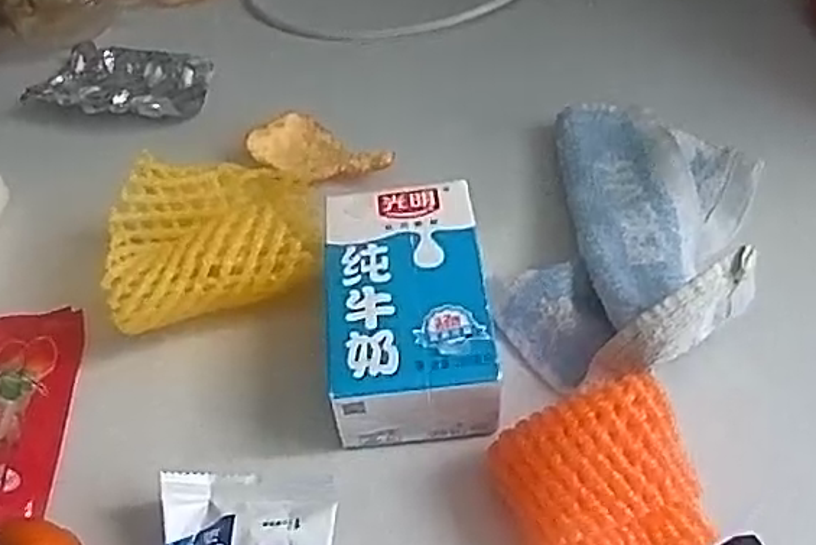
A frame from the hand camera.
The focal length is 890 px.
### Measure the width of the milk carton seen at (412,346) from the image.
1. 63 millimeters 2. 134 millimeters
1. 63 millimeters

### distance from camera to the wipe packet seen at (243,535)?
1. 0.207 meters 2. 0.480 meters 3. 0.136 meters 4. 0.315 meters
4. 0.315 meters

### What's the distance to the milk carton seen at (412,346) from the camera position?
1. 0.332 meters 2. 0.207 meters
1. 0.332 meters

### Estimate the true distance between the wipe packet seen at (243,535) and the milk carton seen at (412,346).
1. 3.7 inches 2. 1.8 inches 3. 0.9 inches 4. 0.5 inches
1. 3.7 inches

